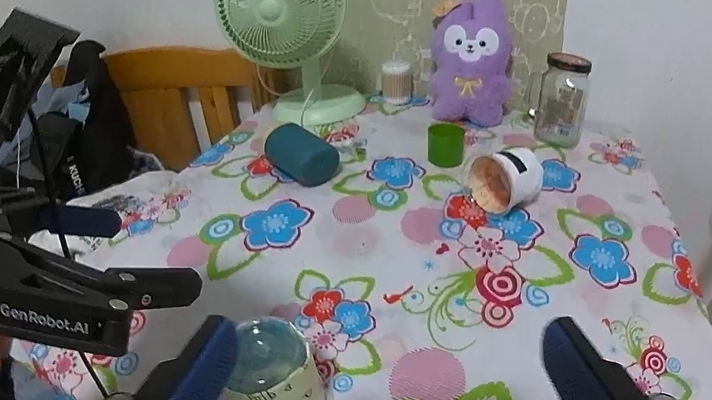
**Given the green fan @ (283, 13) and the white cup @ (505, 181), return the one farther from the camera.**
green fan

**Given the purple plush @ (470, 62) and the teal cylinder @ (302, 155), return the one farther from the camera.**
purple plush

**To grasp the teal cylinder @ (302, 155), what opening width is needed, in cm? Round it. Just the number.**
7

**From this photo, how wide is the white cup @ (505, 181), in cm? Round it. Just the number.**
6

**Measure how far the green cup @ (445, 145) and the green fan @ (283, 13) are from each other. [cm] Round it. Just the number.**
31

